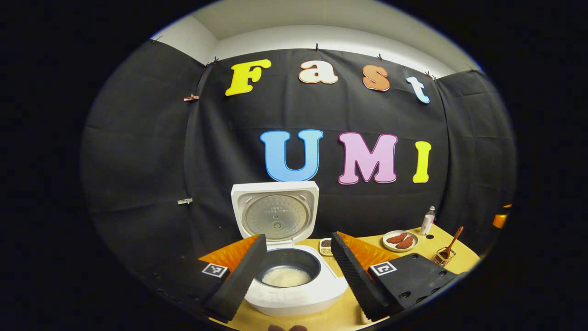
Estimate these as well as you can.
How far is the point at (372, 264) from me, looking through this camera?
0.071 meters
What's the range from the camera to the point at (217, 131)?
0.739 meters
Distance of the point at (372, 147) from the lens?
0.677 meters
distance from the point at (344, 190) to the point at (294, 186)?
0.430 meters
